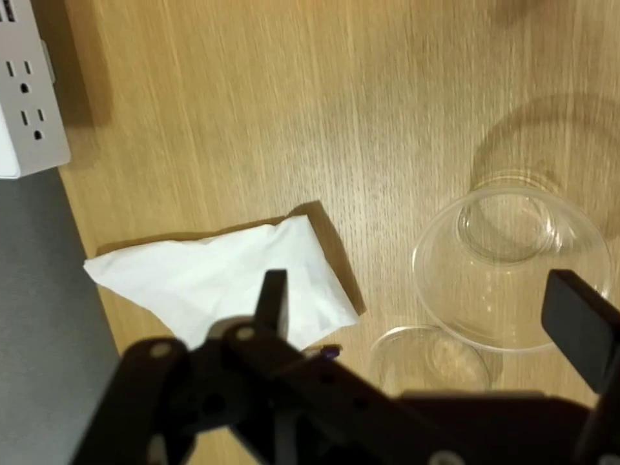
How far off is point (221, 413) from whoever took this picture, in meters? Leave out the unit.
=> 0.116
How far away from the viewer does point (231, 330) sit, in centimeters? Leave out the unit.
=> 11.6
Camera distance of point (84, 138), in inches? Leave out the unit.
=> 15.9
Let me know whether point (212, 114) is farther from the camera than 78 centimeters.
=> No
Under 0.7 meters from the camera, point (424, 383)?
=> Yes
